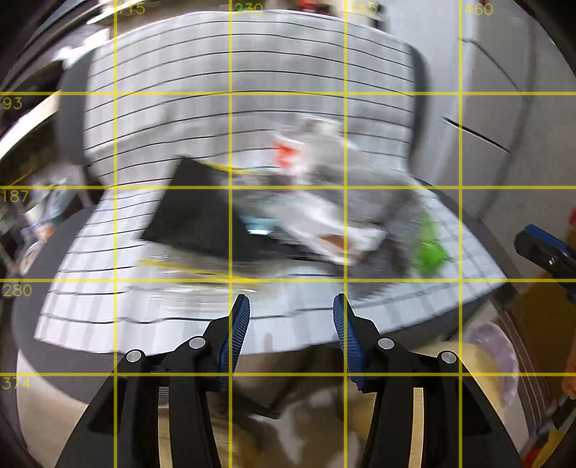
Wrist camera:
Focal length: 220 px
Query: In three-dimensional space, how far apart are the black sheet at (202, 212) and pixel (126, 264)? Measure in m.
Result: 0.133m
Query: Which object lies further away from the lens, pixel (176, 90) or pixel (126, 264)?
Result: pixel (176, 90)
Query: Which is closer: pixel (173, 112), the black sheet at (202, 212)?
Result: the black sheet at (202, 212)
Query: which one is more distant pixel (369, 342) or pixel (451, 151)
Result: pixel (451, 151)
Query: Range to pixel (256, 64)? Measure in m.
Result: 0.291m
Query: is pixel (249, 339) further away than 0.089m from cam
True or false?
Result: true
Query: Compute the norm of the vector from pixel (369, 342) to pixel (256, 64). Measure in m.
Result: 0.421m
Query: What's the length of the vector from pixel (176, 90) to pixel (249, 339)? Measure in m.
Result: 0.391m
